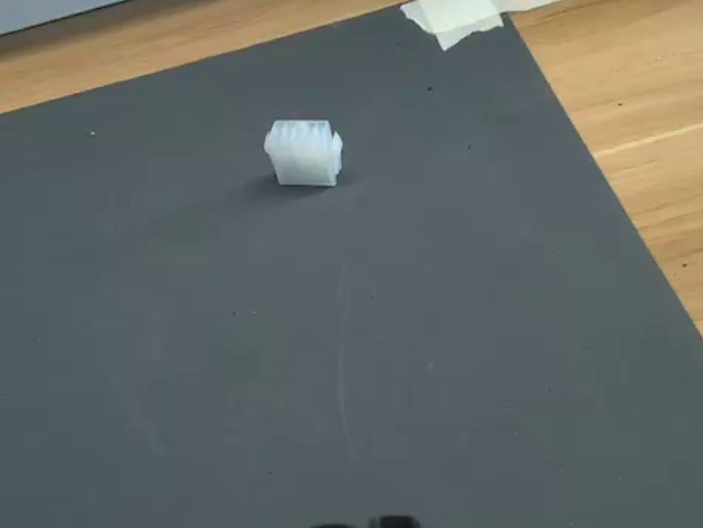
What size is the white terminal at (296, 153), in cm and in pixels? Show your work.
Real size ≈ 3.1 cm
Opposite edges: (266, 153), (342, 153)
Apparent size = 342 - 266 = 76 px
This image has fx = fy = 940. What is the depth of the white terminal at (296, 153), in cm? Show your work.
Depth = focal length * real size / apparent size = 940 * 3.1 / 76 = 38.3 cm
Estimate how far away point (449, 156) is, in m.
0.375
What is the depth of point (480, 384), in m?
0.306
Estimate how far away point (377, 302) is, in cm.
33.5
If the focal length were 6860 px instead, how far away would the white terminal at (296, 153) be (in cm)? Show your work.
Depth = focal length * real size / apparent size = 6860 * 3.1 / 76 = 279.8 cm
